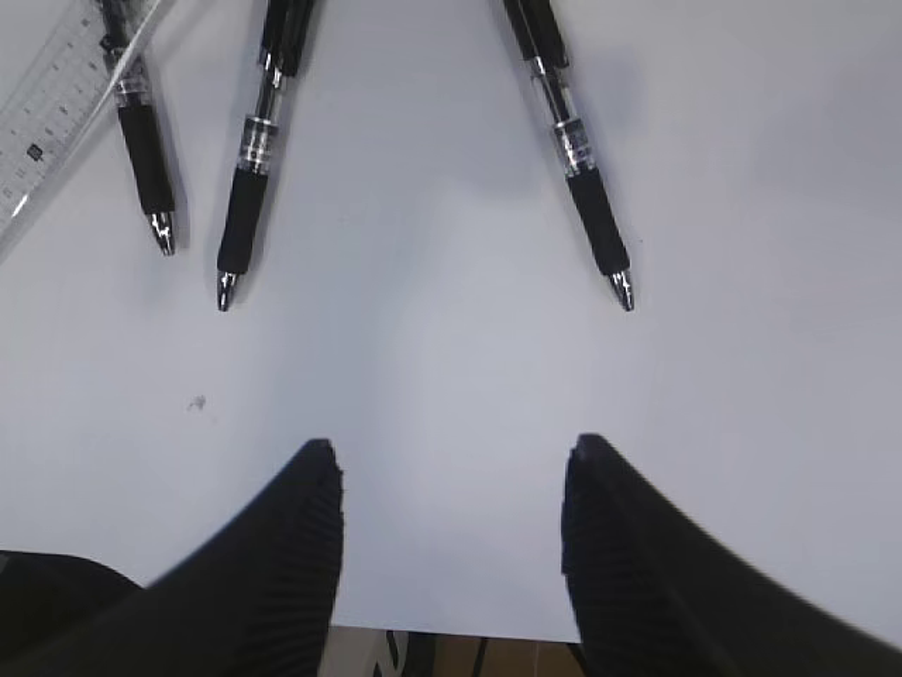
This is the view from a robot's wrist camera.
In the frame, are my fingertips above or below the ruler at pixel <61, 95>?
below

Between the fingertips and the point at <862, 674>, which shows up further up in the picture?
the fingertips

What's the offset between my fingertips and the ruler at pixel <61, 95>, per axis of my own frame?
0.135 metres left, then 0.041 metres up, then 0.164 metres forward

